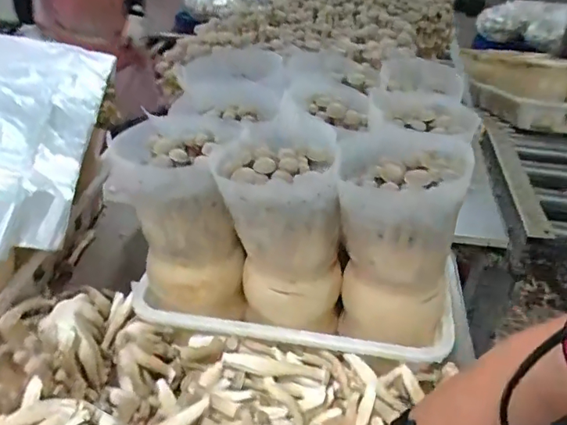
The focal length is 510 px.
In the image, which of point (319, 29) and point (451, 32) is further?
point (451, 32)

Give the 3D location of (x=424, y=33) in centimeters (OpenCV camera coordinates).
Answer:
(34.9, -44.3, 125.3)

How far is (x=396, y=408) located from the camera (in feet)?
2.035

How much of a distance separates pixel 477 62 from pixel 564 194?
0.823 meters

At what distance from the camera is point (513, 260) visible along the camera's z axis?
3.426ft

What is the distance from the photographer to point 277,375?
0.645 m

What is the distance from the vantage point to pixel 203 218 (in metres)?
0.618

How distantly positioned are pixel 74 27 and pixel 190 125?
5.008 ft

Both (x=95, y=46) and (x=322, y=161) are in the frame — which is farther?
(x=95, y=46)

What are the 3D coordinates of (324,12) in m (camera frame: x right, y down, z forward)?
(0.095, -0.461, 1.162)

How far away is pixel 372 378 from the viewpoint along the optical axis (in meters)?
0.635

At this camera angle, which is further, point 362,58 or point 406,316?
point 362,58

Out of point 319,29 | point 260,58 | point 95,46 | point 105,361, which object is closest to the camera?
point 105,361

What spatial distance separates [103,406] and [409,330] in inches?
15.54

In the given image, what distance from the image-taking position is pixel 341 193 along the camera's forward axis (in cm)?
55.6

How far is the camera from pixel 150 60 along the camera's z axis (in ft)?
6.754

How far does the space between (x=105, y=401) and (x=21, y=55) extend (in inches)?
21.34

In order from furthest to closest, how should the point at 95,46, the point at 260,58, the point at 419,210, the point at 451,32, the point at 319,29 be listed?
the point at 95,46, the point at 451,32, the point at 319,29, the point at 260,58, the point at 419,210

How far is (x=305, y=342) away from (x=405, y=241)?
0.204m

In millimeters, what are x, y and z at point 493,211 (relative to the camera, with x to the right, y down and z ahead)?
(450, -3, 1085)

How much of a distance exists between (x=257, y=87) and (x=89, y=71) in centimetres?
27.7

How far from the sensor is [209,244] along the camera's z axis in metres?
0.650

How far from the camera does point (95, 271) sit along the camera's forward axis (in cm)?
94.6
